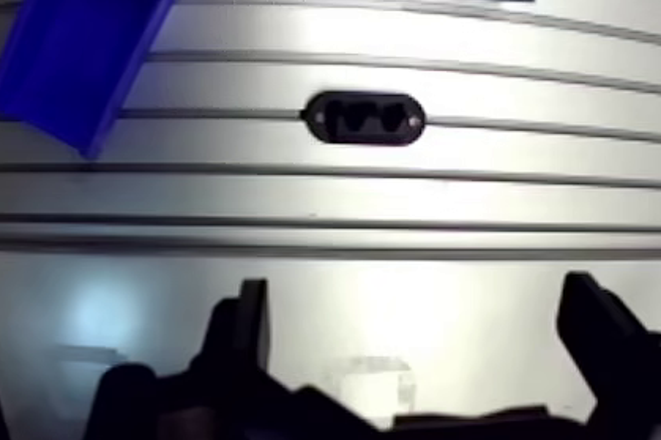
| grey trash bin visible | No |
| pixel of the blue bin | 78,40 |
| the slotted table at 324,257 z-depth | 56 centimetres |
